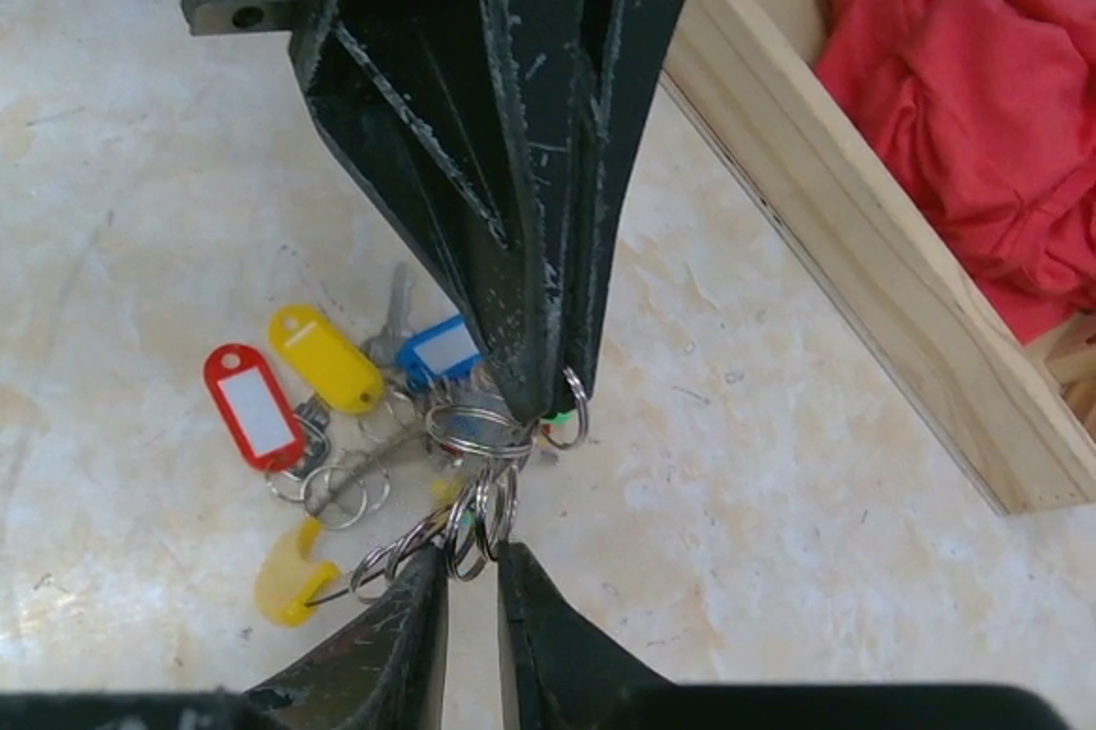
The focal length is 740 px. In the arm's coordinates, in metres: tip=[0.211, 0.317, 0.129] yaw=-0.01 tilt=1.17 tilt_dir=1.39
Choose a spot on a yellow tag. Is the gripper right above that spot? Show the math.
Yellow tag: pixel (293, 577)
Going straight down, the gripper lands at: (476, 556)
Gap right in the picture ≈ -0.023 m
Gap up in the picture ≈ 0.006 m, after correcting for the viewing angle (in raw pixels, the point is below the landing spot)
Picture right, in the arm's axes = (cos(yaw), sin(yaw)) = (cos(-0.01), sin(-0.01)) = (1.000, -0.010)
Picture up, in the arm's axes = (-sin(yaw), cos(yaw)) = (0.010, 1.000)
Move = gap right × picture right + gap up × picture up = -0.023 × (1.000, -0.010) + 0.006 × (0.010, 1.000) = (-0.023, 0.006) m
Target = tip + move = (0.211, 0.317) + (-0.023, 0.006) = (0.188, 0.323) m
Distance to move = √((-0.023)² + 0.006²) = 0.024 m
Lined up (within 0.02 m)? 0.024 ≥ 0.02, so no
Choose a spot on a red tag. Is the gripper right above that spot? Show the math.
Red tag: pixel (263, 426)
Going straight down, the gripper lands at: (476, 556)
Gap right in the picture ≈ -0.037 m
Gap up in the picture ≈ 0.057 m
Picture right, in the arm's axes = (cos(yaw), sin(yaw)) = (cos(-0.01), sin(-0.01)) = (1.000, -0.010)
Picture up, in the arm's axes = (-sin(yaw), cos(yaw)) = (0.010, 1.000)
Move = gap right × picture right + gap up × picture up = -0.037 × (1.000, -0.010) + 0.057 × (0.010, 1.000) = (-0.036, 0.057) m
Target = tip + move = (0.211, 0.317) + (-0.036, 0.057) = (0.175, 0.374) m
Distance to move = √((-0.036)² + 0.057²) = 0.067 m
Lined up (within 0.02 m)? 0.067 ≥ 0.02, so no
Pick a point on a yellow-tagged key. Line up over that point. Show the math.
Yellow-tagged key: pixel (318, 351)
Going straight down, the gripper lands at: (476, 556)
Gap right in the picture ≈ -0.020 m
Gap up in the picture ≈ 0.086 m
Picture right, in the arm's axes = (cos(yaw), sin(yaw)) = (cos(-0.01), sin(-0.01)) = (1.000, -0.010)
Picture up, in the arm's axes = (-sin(yaw), cos(yaw)) = (0.010, 1.000)
Move = gap right × picture right + gap up × picture up = -0.020 × (1.000, -0.010) + 0.086 × (0.010, 1.000) = (-0.019, 0.086) m
Target = tip + move = (0.211, 0.317) + (-0.019, 0.086) = (0.192, 0.403) m
Distance to move = √((-0.019)² + 0.086²) = 0.088 m
Lined up to begin with (within 0.02 m)? 0.088 ≥ 0.02, so no
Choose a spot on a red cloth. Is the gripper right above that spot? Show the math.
Red cloth: pixel (969, 94)
Going straight down, the gripper lands at: (476, 556)
Gap right in the picture ≈ 0.243 m
Gap up in the picture ≈ 0.218 m
Picture right, in the arm's axes = (cos(yaw), sin(yaw)) = (cos(-0.01), sin(-0.01)) = (1.000, -0.010)
Picture up, in the arm's axes = (-sin(yaw), cos(yaw)) = (0.010, 1.000)
Move = gap right × picture right + gap up × picture up = 0.243 × (1.000, -0.010) + 0.218 × (0.010, 1.000) = (0.245, 0.216) m
Target = tip + move = (0.211, 0.317) + (0.245, 0.216) = (0.456, 0.533) m
Distance to move = √(0.245² + 0.216²) = 0.327 m
Lined up (within 0.02 m)? 0.327 ≥ 0.02, so no
